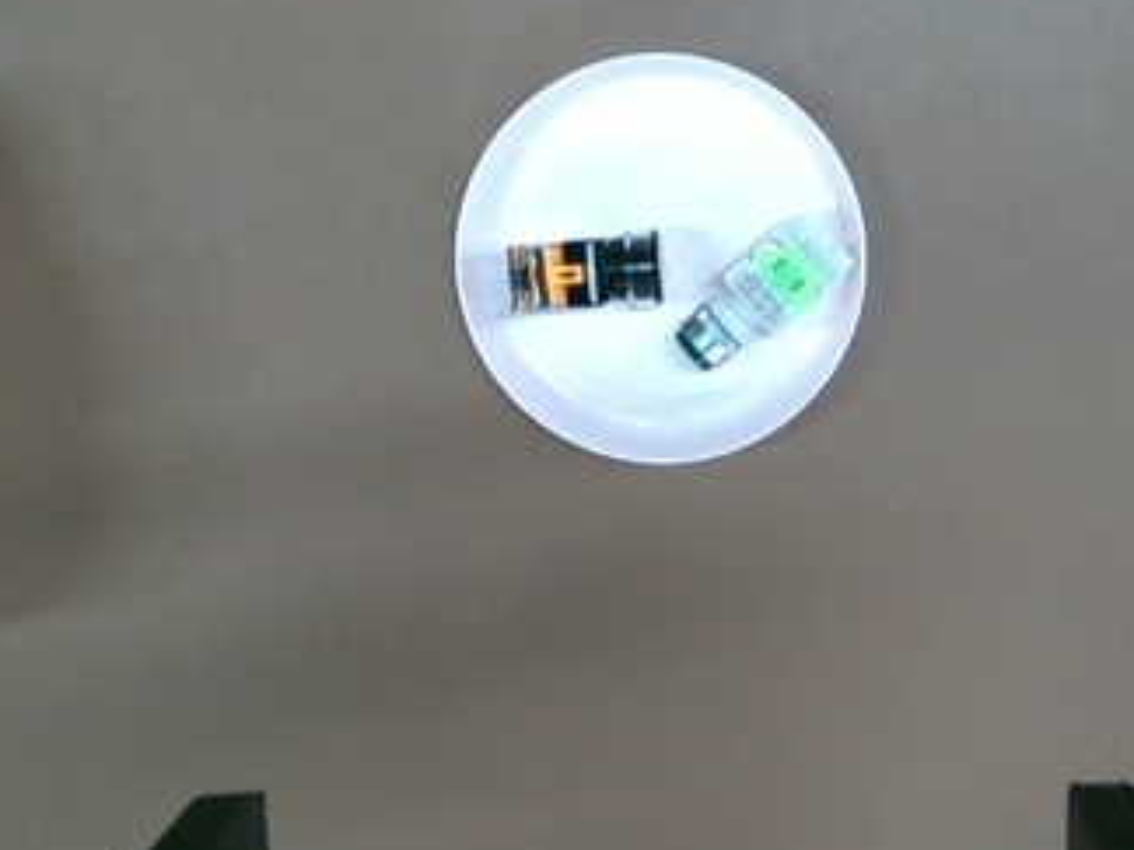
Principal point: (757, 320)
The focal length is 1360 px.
Camera-frame coordinates of the orange switch (x right, y down, z forward), in m? -> (-0.081, -0.020, 0.605)
